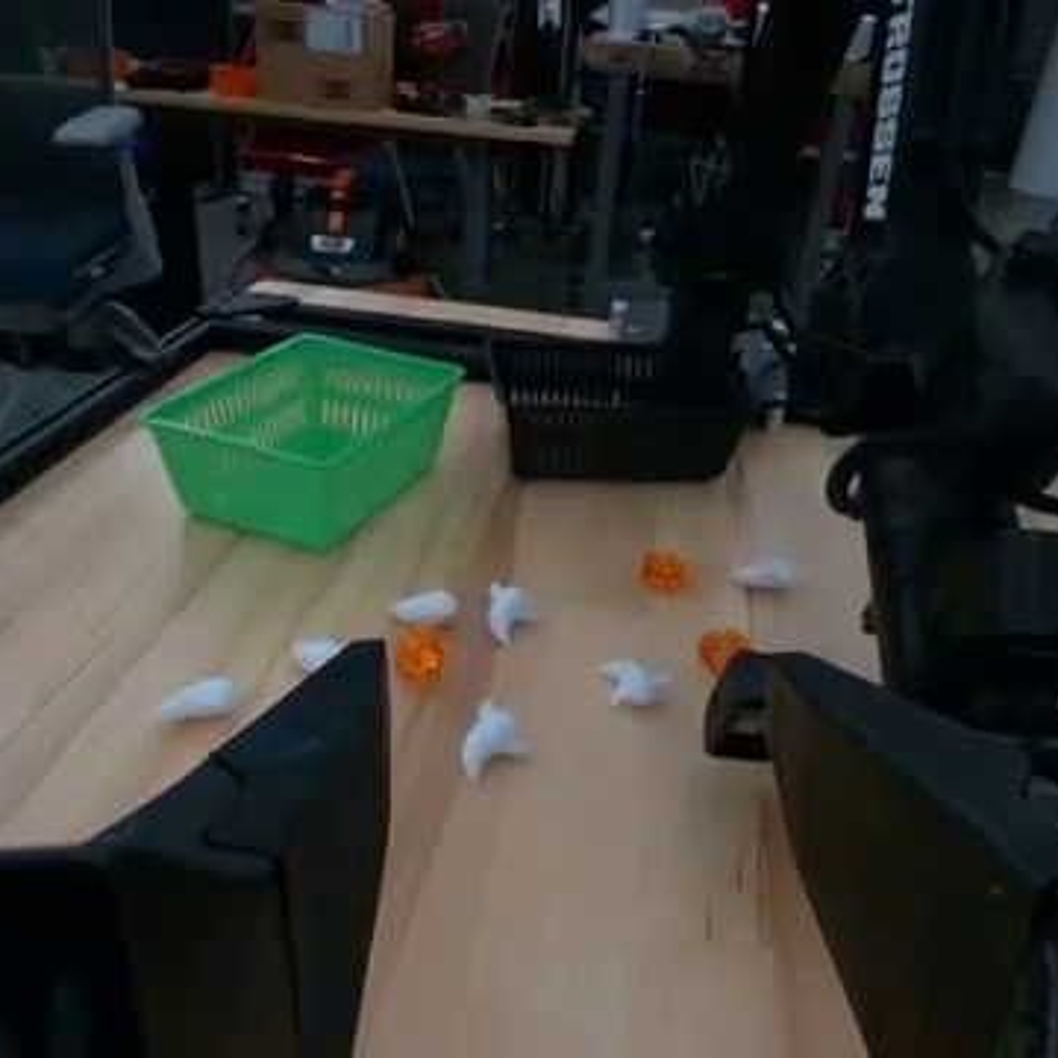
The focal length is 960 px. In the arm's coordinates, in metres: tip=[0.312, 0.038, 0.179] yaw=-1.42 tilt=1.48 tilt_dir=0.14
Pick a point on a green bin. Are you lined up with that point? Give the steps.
Green bin: at (265, 465)
Spot straight below the gripper: below the picture
Offset right in the picture ~ -0.135 m
Offset up in the picture ~ 0.331 m
Picture right, in the arm's axes = (cos(yaw), sin(yaw)) = (cos(-1.42), sin(-1.42)) = (0.150, -0.989)
Picture up, in the arm's axes = (-sin(yaw), cos(yaw)) = (0.989, 0.150)
Move = offset right * picture right + offset up * picture up = -0.135 * (0.150, -0.989) + 0.331 * (0.989, 0.150) = (0.307, 0.183) m
Target = tip + move = (0.312, 0.038) + (0.307, 0.183) = (0.619, 0.221) m
Length of the move = sqrt(0.307**2 + 0.183**2) = 0.357 m
Lined up (within 0.02 m)? 0.357 >= 0.02, so no
